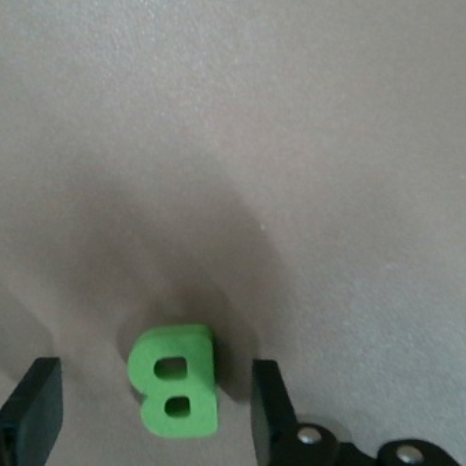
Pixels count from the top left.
Find the true width of the small green letter at <170, 358>. Measure in millimetres. Tell me briefly.
=> The small green letter at <170, 358> has a width of 23 millimeters.
